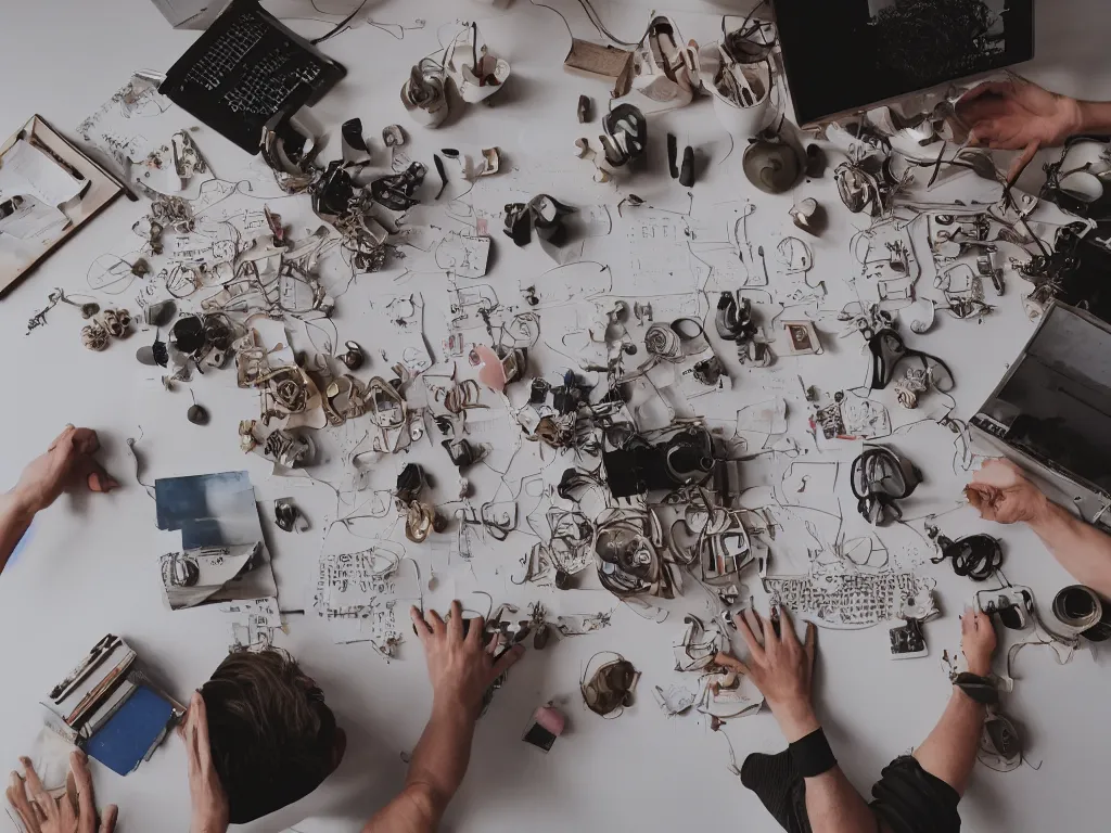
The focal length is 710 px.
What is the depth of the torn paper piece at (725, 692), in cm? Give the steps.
Edges: (698, 699), (764, 699)
Real span ≈ 16.2 cm
Apparent span = 764 − 698 = 66 px
Distance from the camera = focal length × real span ÷ apparent span = 710 × 16.2 ÷ 66 = 174.3 cm
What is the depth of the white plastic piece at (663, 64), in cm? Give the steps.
Edges: (654, 16), (676, 109)
Real span ≈ 24.6 cm
Apparent span = √((676 − 654)² + (109 − 16)²) = 96 px
Distance from the camera = focal length × real span ÷ apparent span = 710 × 24.6 ÷ 96 = 181.9 cm
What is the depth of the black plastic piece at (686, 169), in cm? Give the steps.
Edges: (687, 145), (687, 187)
Real span ≈ 10.8 cm
Apparent span = 187 − 145 = 42 px
Distance from the camera = focal length × real span ÷ apparent span = 710 × 10.8 ÷ 42 = 182.6 cm
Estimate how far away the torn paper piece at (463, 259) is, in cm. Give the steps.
Edges: (434, 254), (490, 254)
Real span ≈ 14.6 cm
Apparent span = 490 − 434 = 56 px
Distance from the camera = focal length × real span ÷ apparent span = 710 × 14.6 ÷ 56 = 185.1 cm
